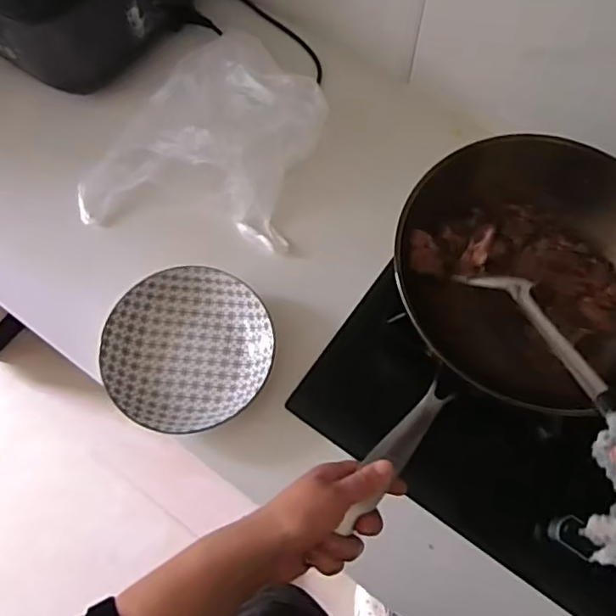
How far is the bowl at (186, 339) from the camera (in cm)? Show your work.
Endpoints: (99, 349), (275, 349)
True size ≈ 21.7 cm
Size in the image = 275 - 99 = 176 px
Focal length ≈ 570 px
Depth = focal length · true size / size in the image = 570 · 21.7 / 176 = 70.3 cm
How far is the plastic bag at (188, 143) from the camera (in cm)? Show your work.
Endpoints: (82, 219), (321, 91)
True size ≈ 37.8 cm
Size in the image = √((321 - 82)² + (219 - 91)²) = 271 px
Depth = focal length · true size / size in the image = 570 · 37.8 / 271 = 79.5 cm
